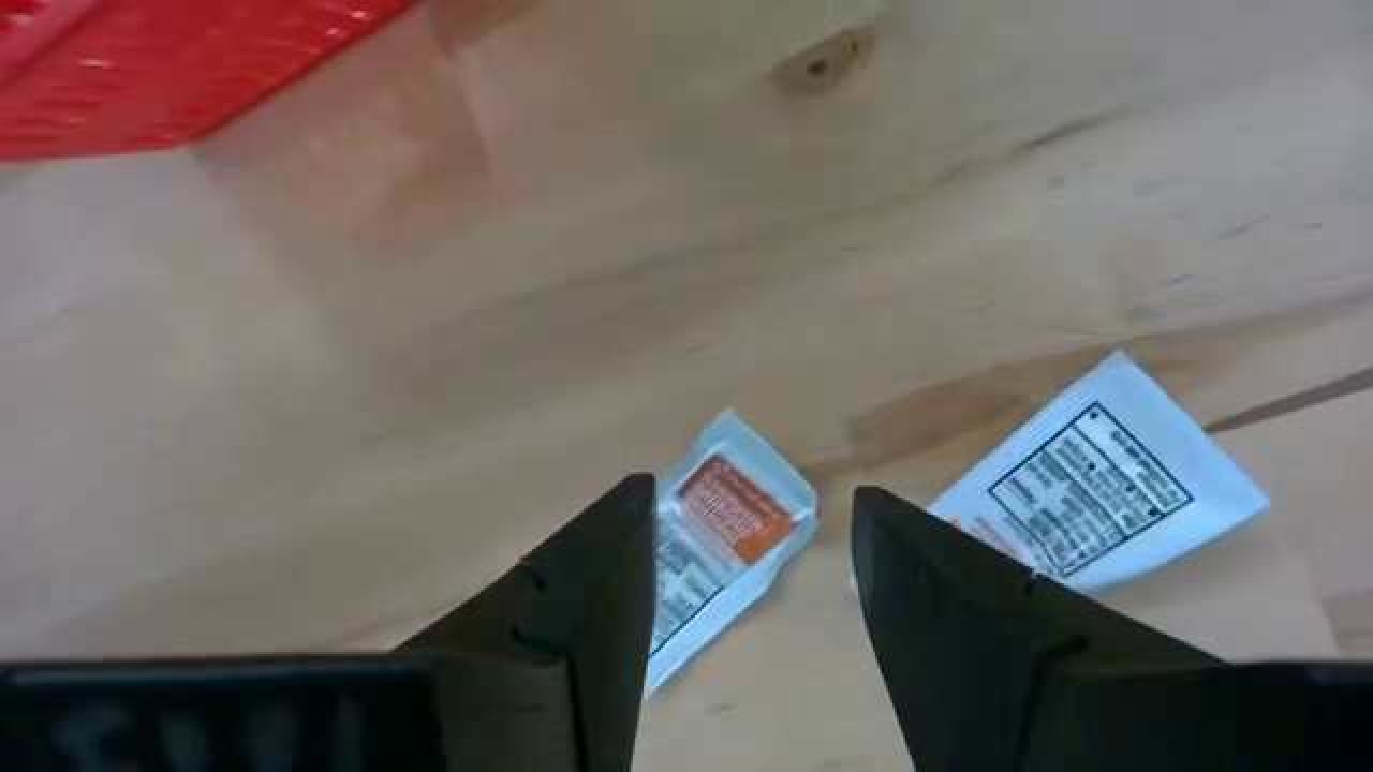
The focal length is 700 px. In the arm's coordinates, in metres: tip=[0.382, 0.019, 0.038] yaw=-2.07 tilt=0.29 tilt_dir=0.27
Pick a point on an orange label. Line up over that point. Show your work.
Orange label: at (726, 502)
Where the gripper would land: (772, 471)
Error right in the picture ≈ -0.010 m
Error up in the picture ≈ -0.008 m
Picture right, in the arm's axes = (cos(yaw), sin(yaw)) = (cos(-2.07), sin(-2.07)) = (-0.479, -0.878)
Picture up, in the arm's axes = (-sin(yaw), cos(yaw)) = (0.878, -0.479)
Move = error right * picture right + error up * picture up = -0.010 * (-0.479, -0.878) + (-0.008) * (0.878, -0.479) = (-0.002, 0.013) m
Target = tip + move = (0.382, 0.019) + (-0.002, 0.013) = (0.380, 0.032) m
Distance to move = sqrt((-0.002)^2 + 0.013^2) = 0.013 m
Lined up to begin with (within 0.02 m)? 0.013 < 0.02, so yes
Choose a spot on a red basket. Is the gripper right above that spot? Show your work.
Red basket: at (131, 73)
Where the gripper would land: (772, 471)
Error right in the picture ≈ -0.110 m
Error up in the picture ≈ 0.073 m
Picture right, in the arm's axes = (cos(yaw), sin(yaw)) = (cos(-2.07), sin(-2.07)) = (-0.479, -0.878)
Picture up, in the arm's axes = (-sin(yaw), cos(yaw)) = (0.878, -0.479)
Move = error right * picture right + error up * picture up = -0.110 * (-0.479, -0.878) + 0.073 * (0.878, -0.479) = (0.117, 0.062) m
Target = tip + move = (0.382, 0.019) + (0.117, 0.062) = (0.499, 0.081) m
Distance to move = sqrt(0.117^2 + 0.062^2) = 0.132 m
Lined up (within 0.02 m)? 0.132 >= 0.02, so no
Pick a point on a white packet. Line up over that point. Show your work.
White packet: at (1108, 490)
Where the gripper would land: (772, 471)
Error right in the picture ≈ 0.059 m
Error up in the picture ≈ 0.000 m
Picture right, in the arm's axes = (cos(yaw), sin(yaw)) = (cos(-2.07), sin(-2.07)) = (-0.479, -0.878)
Picture up, in the arm's axes = (-sin(yaw), cos(yaw)) = (0.878, -0.479)
Move = error right * picture right + error up * picture up = 0.059 * (-0.479, -0.878) + 0.000 * (0.878, -0.479) = (-0.028, -0.052) m
Target = tip + move = (0.382, 0.019) + (-0.028, -0.052) = (0.354, -0.033) m
Distance to move = sqrt((-0.028)^2 + (-0.052)^2) = 0.059 m
Lined up to begin with (within 0.02 m)? 0.059 >= 0.02, so no
